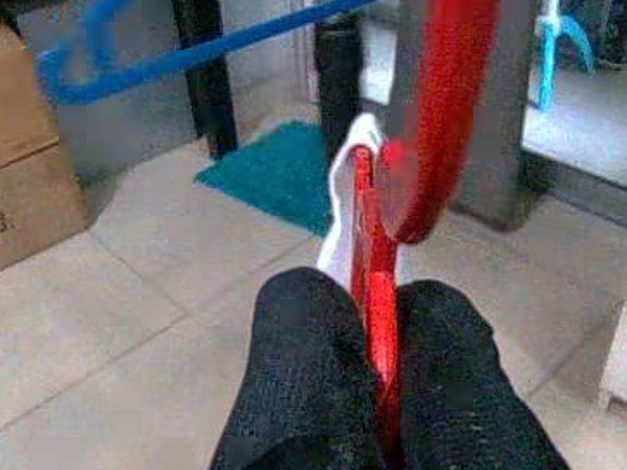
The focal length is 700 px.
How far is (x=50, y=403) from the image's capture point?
102.7 cm

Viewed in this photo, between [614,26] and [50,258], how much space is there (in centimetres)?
107.7

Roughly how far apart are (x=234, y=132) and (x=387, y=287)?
143.4 centimetres

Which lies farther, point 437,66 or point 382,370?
point 382,370

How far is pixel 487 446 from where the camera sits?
65mm

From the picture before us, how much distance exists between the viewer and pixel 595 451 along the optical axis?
90.0 cm

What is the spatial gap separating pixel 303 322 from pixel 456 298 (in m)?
0.023

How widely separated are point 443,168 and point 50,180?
130.3 cm

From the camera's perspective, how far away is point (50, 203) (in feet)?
4.202

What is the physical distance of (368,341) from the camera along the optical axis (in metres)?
0.082

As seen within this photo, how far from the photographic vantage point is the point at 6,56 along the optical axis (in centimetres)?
113.7

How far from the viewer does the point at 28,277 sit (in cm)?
126.1

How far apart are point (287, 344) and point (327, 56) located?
0.959 feet

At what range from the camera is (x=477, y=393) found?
0.072m

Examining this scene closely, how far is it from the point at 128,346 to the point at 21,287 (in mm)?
280

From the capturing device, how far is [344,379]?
7.1cm

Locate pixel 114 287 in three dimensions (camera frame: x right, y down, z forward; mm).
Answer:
(-347, 92, 1210)

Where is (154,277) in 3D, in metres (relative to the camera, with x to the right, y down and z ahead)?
(-0.280, 0.074, 1.223)

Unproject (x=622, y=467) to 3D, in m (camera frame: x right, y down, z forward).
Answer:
(0.393, 0.295, 0.880)
